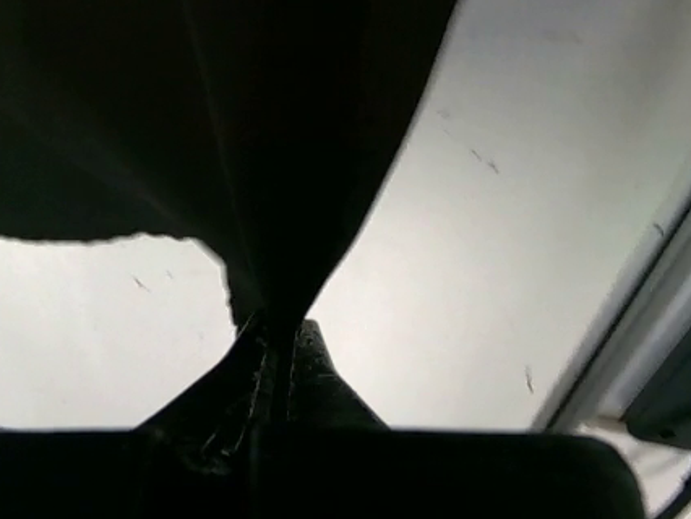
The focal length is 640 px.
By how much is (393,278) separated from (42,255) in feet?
0.484

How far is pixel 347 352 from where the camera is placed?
0.276m

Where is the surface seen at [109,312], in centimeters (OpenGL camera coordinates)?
(-10.7, -2.4, -28.3)

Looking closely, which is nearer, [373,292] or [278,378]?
[278,378]

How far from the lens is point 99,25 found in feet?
0.607

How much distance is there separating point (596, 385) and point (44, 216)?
0.233 m

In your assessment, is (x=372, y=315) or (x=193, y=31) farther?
(x=372, y=315)

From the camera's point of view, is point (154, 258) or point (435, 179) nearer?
point (435, 179)

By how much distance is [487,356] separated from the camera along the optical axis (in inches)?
10.40

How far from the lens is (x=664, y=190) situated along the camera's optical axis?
0.199 meters

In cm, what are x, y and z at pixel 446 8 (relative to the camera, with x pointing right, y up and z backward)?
(2.7, 6.6, -17.0)

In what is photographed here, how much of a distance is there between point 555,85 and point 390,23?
49mm

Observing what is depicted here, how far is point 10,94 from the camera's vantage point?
20.3 cm

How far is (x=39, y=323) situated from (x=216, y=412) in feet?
0.810

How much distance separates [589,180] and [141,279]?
17.6cm

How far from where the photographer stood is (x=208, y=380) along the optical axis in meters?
0.101

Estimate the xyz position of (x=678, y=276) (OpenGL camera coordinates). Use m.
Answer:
(0.113, -0.006, -0.221)

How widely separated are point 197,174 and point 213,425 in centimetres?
14.8

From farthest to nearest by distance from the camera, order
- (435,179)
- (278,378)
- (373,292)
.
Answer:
(373,292)
(435,179)
(278,378)

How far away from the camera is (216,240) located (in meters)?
0.238

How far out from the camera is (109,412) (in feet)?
1.138

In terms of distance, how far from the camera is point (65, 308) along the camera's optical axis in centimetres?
28.6

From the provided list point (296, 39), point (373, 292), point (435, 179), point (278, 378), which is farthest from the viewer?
point (373, 292)
